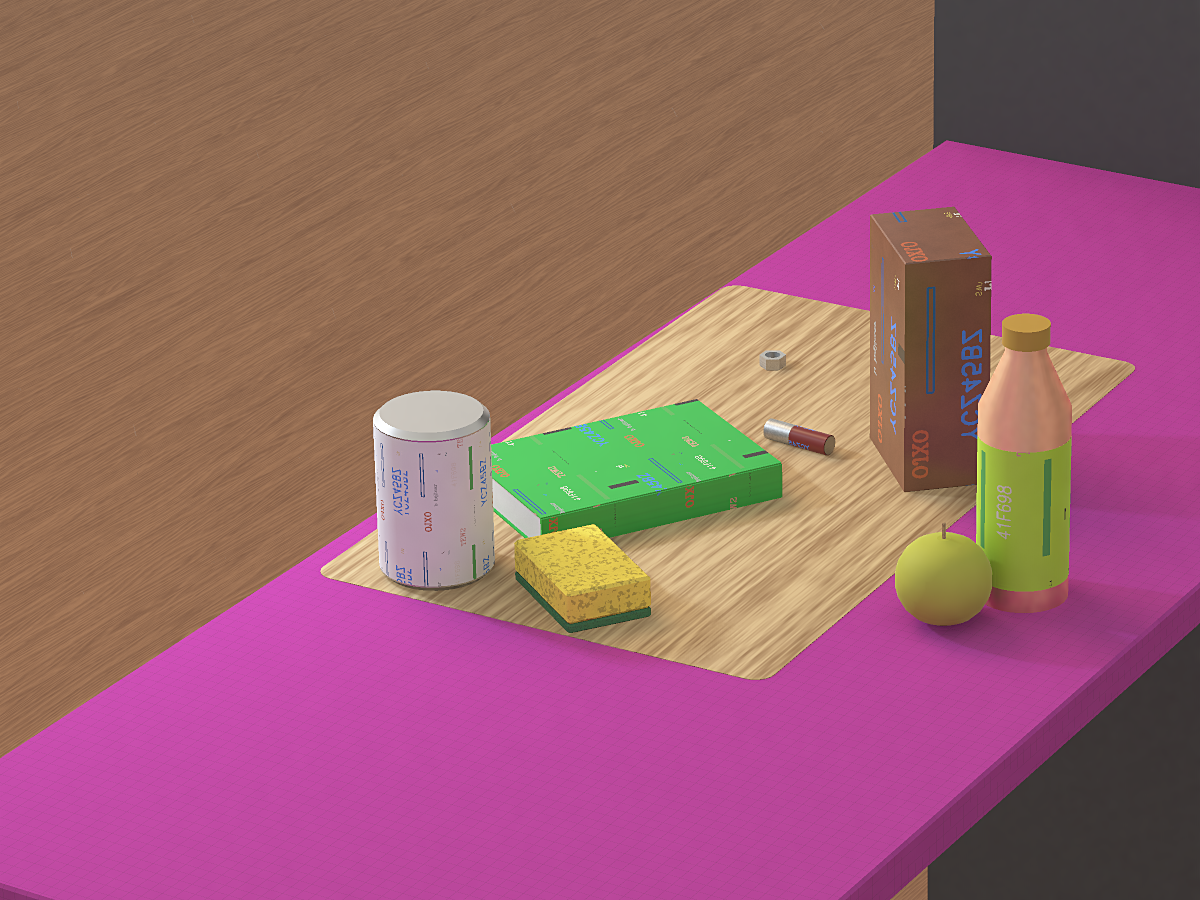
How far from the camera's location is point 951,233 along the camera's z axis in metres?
3.153

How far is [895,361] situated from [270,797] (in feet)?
1.919

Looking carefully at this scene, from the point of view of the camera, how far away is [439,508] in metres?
3.026

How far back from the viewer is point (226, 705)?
2.915 m

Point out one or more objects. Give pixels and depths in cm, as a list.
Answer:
- can (434, 490): 302.0 cm
- nut (772, 360): 336.1 cm

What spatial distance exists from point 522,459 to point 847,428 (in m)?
0.241

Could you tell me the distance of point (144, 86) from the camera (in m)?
6.161

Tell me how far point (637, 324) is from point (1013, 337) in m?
2.467

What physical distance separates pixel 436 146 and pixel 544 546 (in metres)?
2.932

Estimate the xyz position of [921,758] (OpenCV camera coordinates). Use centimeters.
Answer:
(19.0, 18.2, 283.4)

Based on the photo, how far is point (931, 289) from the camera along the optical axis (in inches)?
122.75

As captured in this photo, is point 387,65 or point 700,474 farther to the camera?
point 387,65

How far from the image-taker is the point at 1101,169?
3.709 metres

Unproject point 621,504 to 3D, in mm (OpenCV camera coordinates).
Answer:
(14, 35, 3115)

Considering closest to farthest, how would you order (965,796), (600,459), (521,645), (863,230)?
1. (965,796)
2. (521,645)
3. (600,459)
4. (863,230)

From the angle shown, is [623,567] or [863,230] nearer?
[623,567]

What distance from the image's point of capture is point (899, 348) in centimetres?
314.5

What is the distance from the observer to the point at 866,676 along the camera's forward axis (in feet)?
9.621
